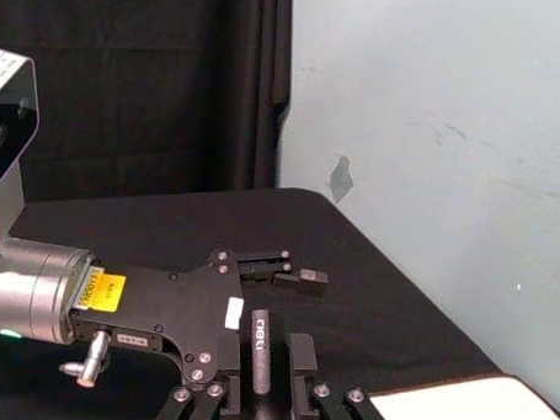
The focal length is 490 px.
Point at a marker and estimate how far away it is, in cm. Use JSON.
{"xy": [257, 360], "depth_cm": 14.3}
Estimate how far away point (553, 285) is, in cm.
39.1
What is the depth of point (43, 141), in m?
0.826
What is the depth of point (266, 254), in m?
0.315
